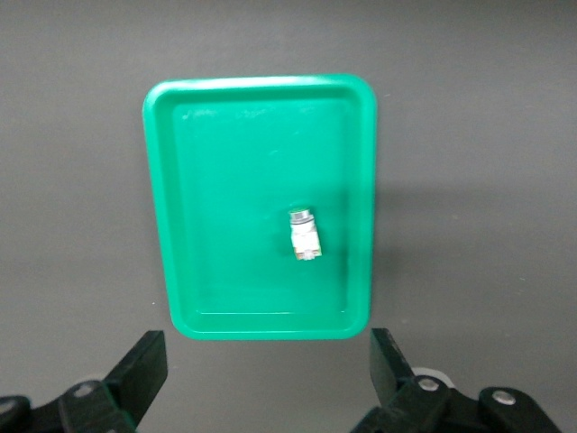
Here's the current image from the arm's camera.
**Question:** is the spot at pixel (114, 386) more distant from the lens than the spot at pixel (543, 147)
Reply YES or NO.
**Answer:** NO

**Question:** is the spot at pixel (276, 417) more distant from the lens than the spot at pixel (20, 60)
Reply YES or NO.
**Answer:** YES

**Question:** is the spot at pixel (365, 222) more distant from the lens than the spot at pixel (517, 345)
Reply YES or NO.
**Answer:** NO

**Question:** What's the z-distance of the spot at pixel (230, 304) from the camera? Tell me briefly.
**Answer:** Close to 491 millimeters.

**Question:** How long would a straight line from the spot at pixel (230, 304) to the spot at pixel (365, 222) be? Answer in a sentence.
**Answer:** I get 221 millimeters.

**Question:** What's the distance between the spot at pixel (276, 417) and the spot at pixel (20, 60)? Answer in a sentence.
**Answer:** I get 596 millimeters.

